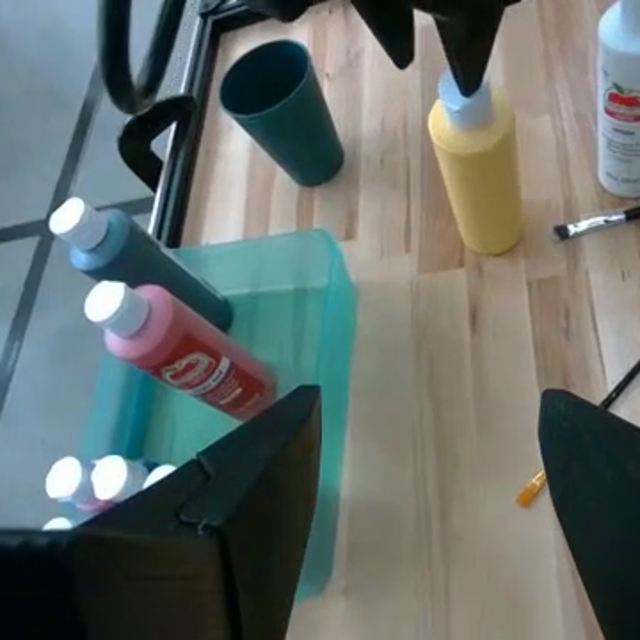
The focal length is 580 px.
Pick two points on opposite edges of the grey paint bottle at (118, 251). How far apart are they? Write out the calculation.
True size ≈ 15.7 cm
Endpoints: (50, 217), (230, 307)
Apparent size = √((230 - 50)² + (307 - 217)²) = 201 px
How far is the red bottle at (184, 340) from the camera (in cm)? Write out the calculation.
True size ≈ 4.6 cm
Endpoints: (163, 381), (198, 315)
Apparent size = √((198 - 163)² + (381 - 315)²) = 75 px
Distance = focal length · true size / apparent size = 580 · 4.6 / 75 = 35.6 cm
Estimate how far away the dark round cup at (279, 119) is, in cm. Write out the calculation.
True size ≈ 11.5 cm
Endpoints: (254, 49), (302, 183)
Apparent size = √((302 - 254)² + (183 - 49)²) = 142 px
Distance = focal length · true size / apparent size = 580 · 11.5 / 142 = 47.0 cm
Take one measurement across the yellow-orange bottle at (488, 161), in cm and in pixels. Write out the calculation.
True size ≈ 5.1 cm
Endpoints: (439, 165), (517, 159)
Apparent size = √((517 - 439)² + (165 - 159)²) = 78 px
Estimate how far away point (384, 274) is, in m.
0.47
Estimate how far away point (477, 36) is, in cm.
25.3
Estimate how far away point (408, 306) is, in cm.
44.7
